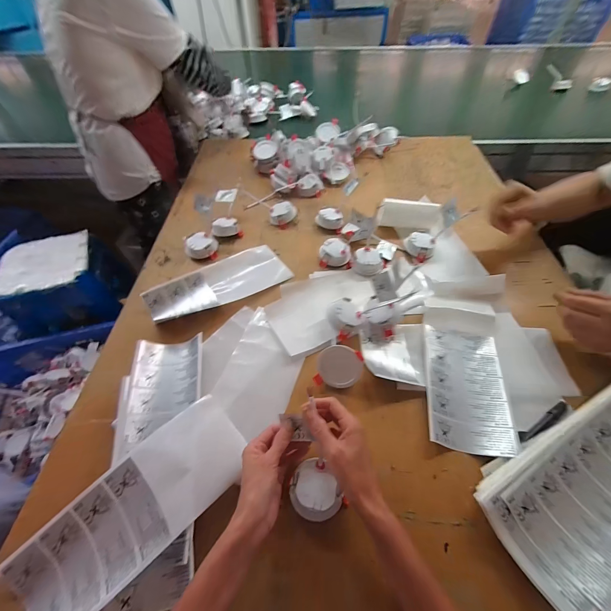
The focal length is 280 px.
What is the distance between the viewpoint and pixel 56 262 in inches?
39.76

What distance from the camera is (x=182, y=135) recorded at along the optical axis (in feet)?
3.132

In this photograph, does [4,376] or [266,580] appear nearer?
[266,580]

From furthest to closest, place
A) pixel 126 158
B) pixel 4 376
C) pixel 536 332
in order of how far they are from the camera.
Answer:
1. pixel 4 376
2. pixel 126 158
3. pixel 536 332

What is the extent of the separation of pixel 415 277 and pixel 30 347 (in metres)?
1.356

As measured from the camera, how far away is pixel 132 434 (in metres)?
0.421

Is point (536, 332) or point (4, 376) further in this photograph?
point (4, 376)

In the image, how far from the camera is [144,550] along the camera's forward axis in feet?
1.094

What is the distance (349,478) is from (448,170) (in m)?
0.908

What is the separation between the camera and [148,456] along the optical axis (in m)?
0.380

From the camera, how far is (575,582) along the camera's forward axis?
303mm

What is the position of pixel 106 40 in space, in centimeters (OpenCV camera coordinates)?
(-47.4, -62.9, 66.5)

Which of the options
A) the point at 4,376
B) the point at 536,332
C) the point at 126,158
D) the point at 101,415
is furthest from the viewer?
the point at 4,376

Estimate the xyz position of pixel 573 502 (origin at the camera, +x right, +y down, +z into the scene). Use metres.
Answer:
(0.336, 0.247, 0.351)

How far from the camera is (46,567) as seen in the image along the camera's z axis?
0.337 meters

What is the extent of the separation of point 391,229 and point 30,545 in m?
0.827

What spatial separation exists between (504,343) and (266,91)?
1.413 m

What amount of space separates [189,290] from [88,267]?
0.657 metres

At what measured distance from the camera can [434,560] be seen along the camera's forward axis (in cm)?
34.6

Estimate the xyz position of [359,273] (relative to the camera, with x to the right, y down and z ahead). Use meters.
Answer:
(0.119, -0.070, 0.612)

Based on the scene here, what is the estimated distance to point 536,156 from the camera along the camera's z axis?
119.0 cm

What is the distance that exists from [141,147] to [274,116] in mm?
588

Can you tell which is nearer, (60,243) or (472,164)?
(472,164)
